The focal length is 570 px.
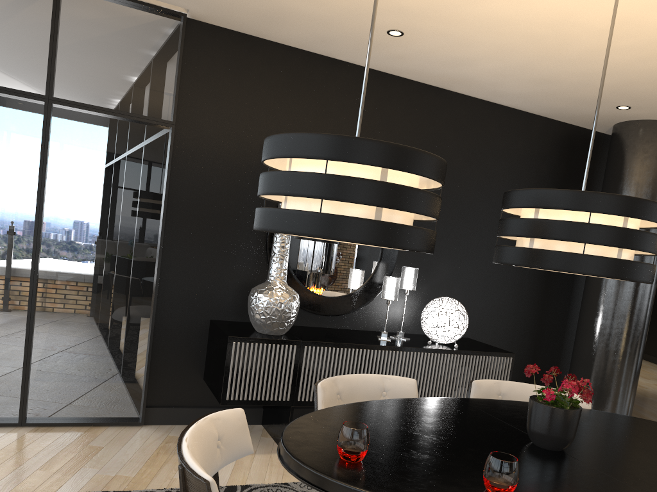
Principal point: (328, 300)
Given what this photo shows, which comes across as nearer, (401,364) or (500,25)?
(500,25)

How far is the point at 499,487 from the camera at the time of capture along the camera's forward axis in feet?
5.16

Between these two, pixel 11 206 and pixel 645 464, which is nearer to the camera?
pixel 645 464

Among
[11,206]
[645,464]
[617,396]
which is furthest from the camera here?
[617,396]

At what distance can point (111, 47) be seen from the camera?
3.52 metres

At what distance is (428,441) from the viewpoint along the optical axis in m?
1.98

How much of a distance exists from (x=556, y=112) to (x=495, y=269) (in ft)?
4.54

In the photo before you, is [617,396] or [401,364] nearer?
[401,364]

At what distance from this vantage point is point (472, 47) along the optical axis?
11.6ft

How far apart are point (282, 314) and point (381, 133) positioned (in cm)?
167

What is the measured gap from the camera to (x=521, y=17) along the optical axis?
3.02 m

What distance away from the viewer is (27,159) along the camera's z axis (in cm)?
342

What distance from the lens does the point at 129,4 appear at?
3.52m

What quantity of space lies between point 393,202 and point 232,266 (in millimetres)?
2714

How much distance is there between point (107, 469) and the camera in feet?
10.4

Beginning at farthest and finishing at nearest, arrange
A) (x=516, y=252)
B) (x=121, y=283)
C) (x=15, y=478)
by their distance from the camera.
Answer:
(x=121, y=283), (x=15, y=478), (x=516, y=252)

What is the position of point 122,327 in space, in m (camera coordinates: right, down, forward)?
(-1.37, 0.18, 3.78)

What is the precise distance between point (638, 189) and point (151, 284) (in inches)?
152

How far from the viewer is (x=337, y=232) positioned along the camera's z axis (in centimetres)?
142

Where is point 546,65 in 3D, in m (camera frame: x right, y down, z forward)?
(1.41, -1.52, 3.66)

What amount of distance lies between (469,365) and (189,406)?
2056mm

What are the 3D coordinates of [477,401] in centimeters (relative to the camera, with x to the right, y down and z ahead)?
(69, 48, 264)

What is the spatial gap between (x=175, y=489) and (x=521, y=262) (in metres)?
2.14
